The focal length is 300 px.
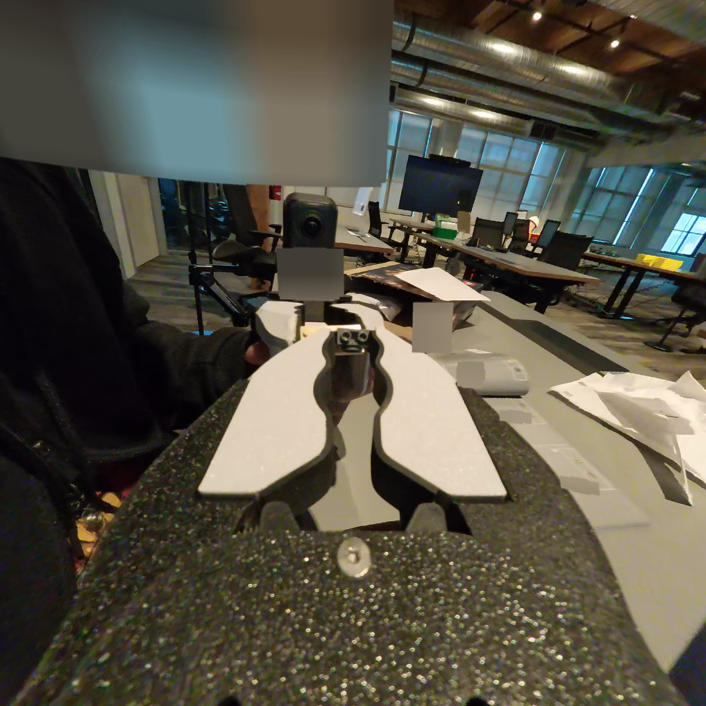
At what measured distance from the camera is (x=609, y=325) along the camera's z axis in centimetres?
381.6

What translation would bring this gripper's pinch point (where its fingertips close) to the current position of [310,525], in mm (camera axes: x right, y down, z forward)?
(-33, 142, 83)

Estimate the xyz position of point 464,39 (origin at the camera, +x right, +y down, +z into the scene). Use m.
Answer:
(1.417, -3.994, 3.774)

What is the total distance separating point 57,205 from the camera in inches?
8.91

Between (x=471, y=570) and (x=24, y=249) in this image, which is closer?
(x=471, y=570)

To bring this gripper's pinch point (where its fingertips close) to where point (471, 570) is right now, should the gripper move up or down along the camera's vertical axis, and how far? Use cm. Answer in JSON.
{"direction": "down", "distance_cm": 4.5}

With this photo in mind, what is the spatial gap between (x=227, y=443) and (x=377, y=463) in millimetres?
37

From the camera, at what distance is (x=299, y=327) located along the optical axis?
0.152 metres

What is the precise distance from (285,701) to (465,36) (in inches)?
224.18

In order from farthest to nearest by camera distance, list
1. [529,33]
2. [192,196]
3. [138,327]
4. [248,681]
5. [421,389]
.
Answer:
[529,33] > [192,196] > [138,327] > [421,389] > [248,681]

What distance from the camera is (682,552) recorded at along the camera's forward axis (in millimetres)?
250

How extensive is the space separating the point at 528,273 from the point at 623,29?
13.846 feet

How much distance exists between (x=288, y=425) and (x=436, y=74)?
6.255 meters

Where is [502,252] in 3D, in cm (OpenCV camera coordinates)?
(163.2, -109.7, 324.1)

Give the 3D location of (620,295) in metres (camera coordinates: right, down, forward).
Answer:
(4.515, -0.977, 4.999)

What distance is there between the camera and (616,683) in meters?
0.038

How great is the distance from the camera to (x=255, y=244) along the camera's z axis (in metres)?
2.146

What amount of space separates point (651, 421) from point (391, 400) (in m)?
0.452

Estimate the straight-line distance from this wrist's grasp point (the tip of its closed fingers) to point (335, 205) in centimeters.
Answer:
15.0

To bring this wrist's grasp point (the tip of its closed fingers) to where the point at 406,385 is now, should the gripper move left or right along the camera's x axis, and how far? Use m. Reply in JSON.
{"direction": "right", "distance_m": 0.017}

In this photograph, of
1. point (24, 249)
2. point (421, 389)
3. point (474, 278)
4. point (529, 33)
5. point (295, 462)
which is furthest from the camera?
point (529, 33)

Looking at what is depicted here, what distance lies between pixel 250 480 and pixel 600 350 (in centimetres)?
82.8

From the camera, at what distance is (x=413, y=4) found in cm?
377.6

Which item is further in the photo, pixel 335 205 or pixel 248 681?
pixel 335 205

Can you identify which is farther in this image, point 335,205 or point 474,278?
point 474,278

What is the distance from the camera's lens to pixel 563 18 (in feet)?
11.016

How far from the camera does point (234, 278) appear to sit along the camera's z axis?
3359 millimetres
